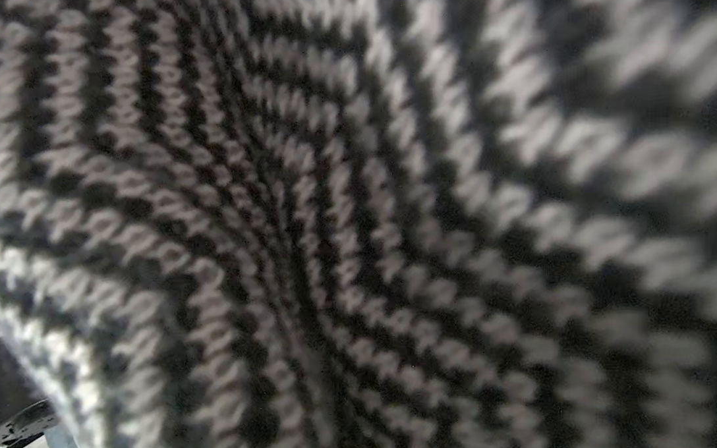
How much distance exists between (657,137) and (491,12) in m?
0.019

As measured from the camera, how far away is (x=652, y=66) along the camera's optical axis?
4.7cm

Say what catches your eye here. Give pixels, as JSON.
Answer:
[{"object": "scarf", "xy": [319, 176]}]

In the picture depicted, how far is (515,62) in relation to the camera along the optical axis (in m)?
0.049

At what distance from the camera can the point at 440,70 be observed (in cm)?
5.1

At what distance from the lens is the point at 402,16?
0.164ft

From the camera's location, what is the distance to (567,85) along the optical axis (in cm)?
4.8

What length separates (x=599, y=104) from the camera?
0.159 ft

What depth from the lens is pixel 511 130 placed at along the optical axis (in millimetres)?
51

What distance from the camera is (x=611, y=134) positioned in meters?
0.049

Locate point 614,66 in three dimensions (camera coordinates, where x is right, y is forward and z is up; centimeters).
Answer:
(2.3, 4.7, 1.4)

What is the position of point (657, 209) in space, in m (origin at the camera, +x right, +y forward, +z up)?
(0.028, 0.051, 0.001)
